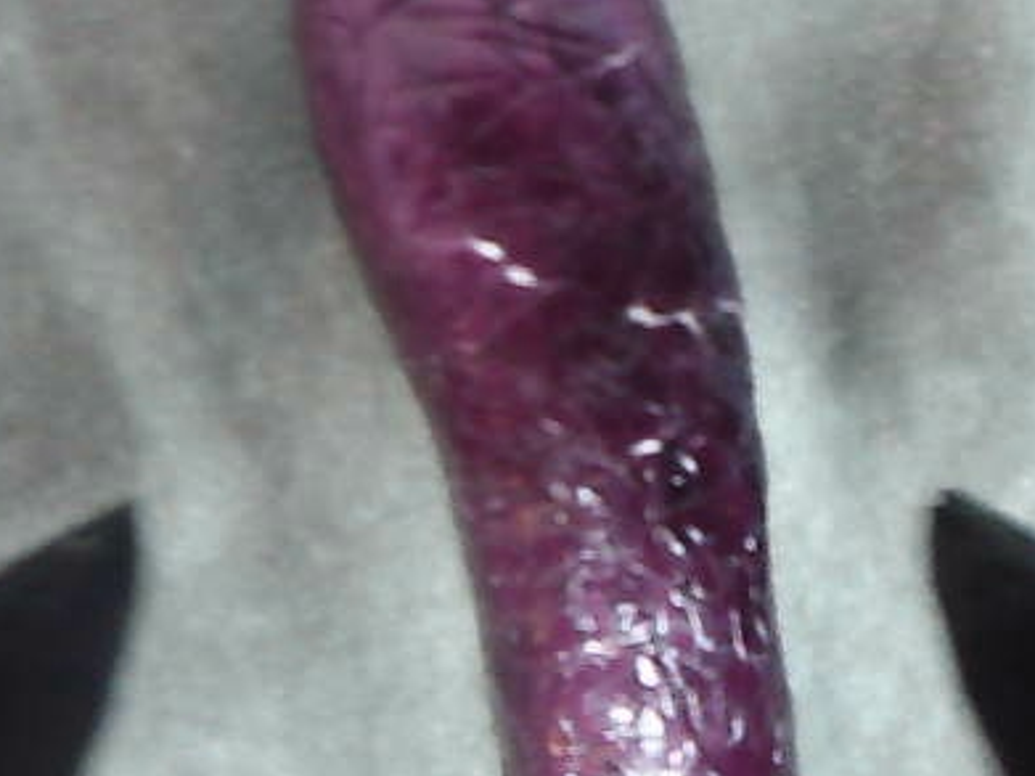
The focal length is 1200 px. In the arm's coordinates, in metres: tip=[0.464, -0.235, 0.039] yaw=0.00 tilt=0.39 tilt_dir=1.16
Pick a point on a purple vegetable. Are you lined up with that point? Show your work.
Purple vegetable: pixel (573, 372)
Where the gripper would land: (535, 535)
Error right in the image ≈ 0.001 m
Error up in the image ≈ 0.019 m
Image right, in the arm's axes = (cos(yaw), sin(yaw)) = (cos(0.00), sin(0.00)) = (1.000, 0.000)
Image up, in the arm's axes = (-sin(yaw), cos(yaw)) = (0.000, 1.000)
Move = error right * image right + error up * image up = 0.001 * (1.000, 0.000) + 0.019 * (0.000, 1.000) = (0.001, 0.019) m
Target = tip + move = (0.464, -0.235) + (0.001, 0.019) = (0.465, -0.216) m
Distance to move = sqrt(0.001^2 + 0.019^2) = 0.019 m
Lined up (within 0.02 m)? 0.019 < 0.02, so yes
